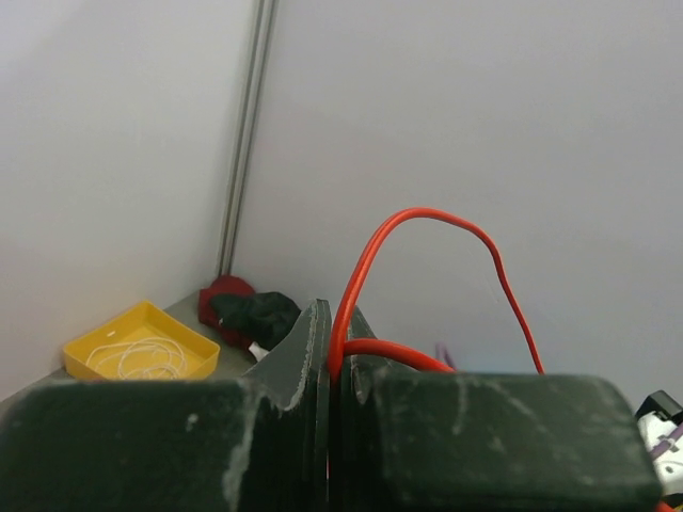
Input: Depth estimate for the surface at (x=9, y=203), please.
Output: Approximately 0.541 m.
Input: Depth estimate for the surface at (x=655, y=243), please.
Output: Approximately 0.615 m.
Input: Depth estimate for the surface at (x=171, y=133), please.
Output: Approximately 0.719 m.
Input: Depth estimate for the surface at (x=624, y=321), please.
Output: Approximately 0.670 m.
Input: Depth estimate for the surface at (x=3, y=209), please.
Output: Approximately 0.539 m.
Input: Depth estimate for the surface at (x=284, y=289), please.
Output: Approximately 0.987 m.
